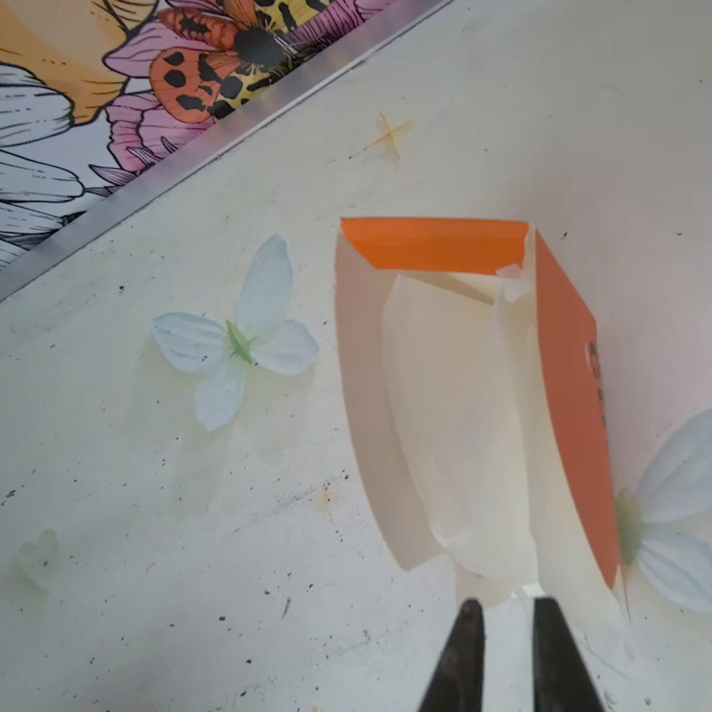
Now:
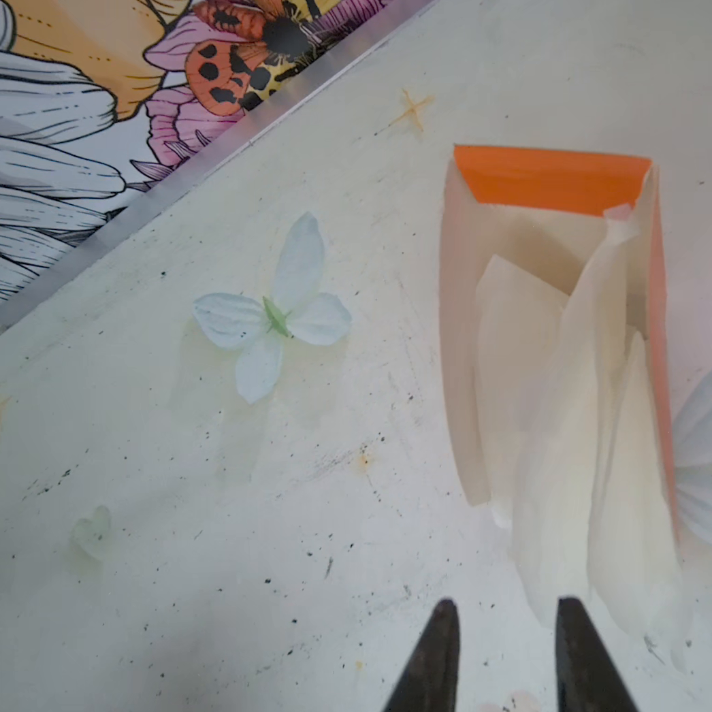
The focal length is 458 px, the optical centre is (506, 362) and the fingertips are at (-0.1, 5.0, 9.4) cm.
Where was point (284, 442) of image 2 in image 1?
[244, 474]
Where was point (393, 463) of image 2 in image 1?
[357, 502]
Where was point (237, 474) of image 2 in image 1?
[194, 505]
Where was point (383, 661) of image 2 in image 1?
[340, 706]
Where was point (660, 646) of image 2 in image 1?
[619, 703]
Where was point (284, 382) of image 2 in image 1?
[246, 411]
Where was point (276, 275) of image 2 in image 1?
[241, 298]
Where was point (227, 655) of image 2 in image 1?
[177, 693]
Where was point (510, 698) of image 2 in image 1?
out of view
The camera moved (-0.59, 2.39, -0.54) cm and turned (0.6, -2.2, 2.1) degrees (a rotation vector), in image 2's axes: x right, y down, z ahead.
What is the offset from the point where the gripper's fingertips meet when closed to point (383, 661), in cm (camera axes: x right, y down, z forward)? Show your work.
Match in image 1: (340, 706)
Lens distortion: small
With the camera's turn undone = (340, 706) rotated by (-0.6, 2.2, -2.1) degrees = (371, 715)
Shift in y = 715 - 661 = 54 px
Pixels from centre = 715 - 362 = 353 px
Depth = (focal length · move down - pixels from centre · move ahead) / shift = (458 · 2.39 - 353 · (-0.54)) / 54 = (1094.62 - (-190.62)) / 54 = 1285.24 / 54 = 23.8 cm
Right of the camera ≈ -6.3 cm
Down from the camera ≈ 14.5 cm
From the fingertips = (right, down, depth) - fingertips = (-6.3, 14.5, 23.8) - (-0.1, 5.0, 9.4) = (-6.2, 9.5, 14.4) cm
Would closing now pinch that exact spot? no
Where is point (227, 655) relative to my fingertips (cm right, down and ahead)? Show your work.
Match in image 1: (177, 693)
Lens distortion: small
With the camera's turn undone = (177, 693) rotated by (-0.6, 2.2, -2.1) degrees = (213, 703)
Shift in y = 703 - 655 = 48 px
Pixels from centre = 703 - 362 = 341 px
Depth = (focal length · move down - pixels from centre · move ahead) / shift = (458 · 2.39 - 341 · (-0.54)) / 48 = (1094.62 - (-184.14)) / 48 = 1278.76 / 48 = 26.6 cm
Right of the camera ≈ -16.2 cm
Down from the camera ≈ 15.9 cm
From the fingertips = (right, down, depth) - fingertips = (-16.2, 15.9, 26.6) - (-0.1, 5.0, 9.4) = (-16.1, 10.9, 17.2) cm
Would closing now pinch that exact spot? no
